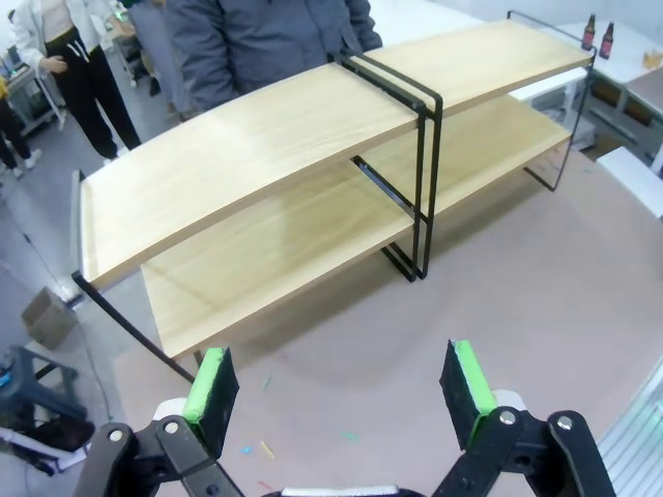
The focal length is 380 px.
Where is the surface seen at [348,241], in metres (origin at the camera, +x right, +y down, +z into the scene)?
(0.025, -0.018, 0.540)

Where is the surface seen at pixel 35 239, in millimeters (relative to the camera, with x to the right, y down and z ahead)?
(-2184, -107, 2167)

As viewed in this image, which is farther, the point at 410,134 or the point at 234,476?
the point at 410,134

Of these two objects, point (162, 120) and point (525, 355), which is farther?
point (162, 120)

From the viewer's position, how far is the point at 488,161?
1.960 feet

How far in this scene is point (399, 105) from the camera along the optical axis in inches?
16.40

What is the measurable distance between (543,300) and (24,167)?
174.10 inches

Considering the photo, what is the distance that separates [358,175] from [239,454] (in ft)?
1.635

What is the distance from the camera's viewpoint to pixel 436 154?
17.30 inches

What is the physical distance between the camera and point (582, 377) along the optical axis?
19.99 inches

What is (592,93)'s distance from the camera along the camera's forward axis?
217.5 cm

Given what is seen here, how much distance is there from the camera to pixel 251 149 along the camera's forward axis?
0.405m

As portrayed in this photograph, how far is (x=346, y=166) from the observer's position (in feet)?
2.126

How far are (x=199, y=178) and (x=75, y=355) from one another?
186.1cm

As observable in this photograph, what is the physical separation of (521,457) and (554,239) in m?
0.718

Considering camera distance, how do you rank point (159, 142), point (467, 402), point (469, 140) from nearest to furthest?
point (467, 402) → point (159, 142) → point (469, 140)

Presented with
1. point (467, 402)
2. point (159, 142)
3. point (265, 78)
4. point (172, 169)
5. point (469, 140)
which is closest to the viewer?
point (467, 402)

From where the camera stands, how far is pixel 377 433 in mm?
520

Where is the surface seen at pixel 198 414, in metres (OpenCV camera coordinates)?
(-0.040, 0.049, 0.102)

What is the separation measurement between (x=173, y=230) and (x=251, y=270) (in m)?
0.199

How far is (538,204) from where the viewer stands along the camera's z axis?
0.730 metres

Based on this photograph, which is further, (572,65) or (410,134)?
(410,134)

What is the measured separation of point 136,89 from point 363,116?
389.2 centimetres
